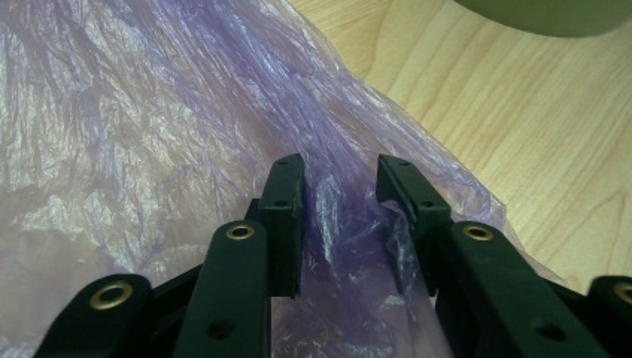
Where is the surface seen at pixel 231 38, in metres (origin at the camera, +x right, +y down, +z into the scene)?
(-0.035, -0.058, 0.133)

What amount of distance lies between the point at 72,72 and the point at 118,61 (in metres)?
0.015

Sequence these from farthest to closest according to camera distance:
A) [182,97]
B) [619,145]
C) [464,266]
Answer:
[619,145] > [182,97] > [464,266]

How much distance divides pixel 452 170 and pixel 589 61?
0.397 feet

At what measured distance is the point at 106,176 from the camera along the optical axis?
0.097 metres

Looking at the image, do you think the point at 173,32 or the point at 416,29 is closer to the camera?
the point at 173,32

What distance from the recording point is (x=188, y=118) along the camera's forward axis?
0.361 feet

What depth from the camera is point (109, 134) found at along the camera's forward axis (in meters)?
0.103

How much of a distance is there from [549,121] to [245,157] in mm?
137

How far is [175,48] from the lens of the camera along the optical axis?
0.414ft

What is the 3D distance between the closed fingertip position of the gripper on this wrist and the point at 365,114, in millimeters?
32

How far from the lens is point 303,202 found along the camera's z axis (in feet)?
0.297

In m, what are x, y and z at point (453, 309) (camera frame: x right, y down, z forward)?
(0.029, 0.027, 0.067)

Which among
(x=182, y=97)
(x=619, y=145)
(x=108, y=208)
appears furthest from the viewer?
(x=619, y=145)

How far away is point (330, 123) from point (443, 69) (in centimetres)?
6.9

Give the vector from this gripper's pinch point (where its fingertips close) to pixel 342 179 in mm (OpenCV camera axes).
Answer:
(-1, -2, -4)

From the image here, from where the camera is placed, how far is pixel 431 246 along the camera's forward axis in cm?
7.7

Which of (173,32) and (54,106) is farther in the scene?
(173,32)

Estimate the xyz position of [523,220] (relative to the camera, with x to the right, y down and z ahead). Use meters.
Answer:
(0.079, 0.016, 0.123)

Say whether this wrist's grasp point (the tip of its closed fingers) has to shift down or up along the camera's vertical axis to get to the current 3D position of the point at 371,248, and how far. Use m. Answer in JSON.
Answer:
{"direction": "down", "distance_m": 0.018}

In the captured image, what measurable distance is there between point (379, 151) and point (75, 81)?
0.109 metres

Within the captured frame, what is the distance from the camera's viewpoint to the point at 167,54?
4.89 inches

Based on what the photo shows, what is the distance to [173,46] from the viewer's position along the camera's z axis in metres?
0.127

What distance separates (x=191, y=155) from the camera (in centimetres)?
10.3

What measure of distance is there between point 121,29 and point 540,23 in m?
0.198

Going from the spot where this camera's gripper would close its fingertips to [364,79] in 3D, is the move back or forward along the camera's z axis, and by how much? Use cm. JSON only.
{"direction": "forward", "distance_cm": 2.4}

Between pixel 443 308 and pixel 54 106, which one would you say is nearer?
pixel 443 308
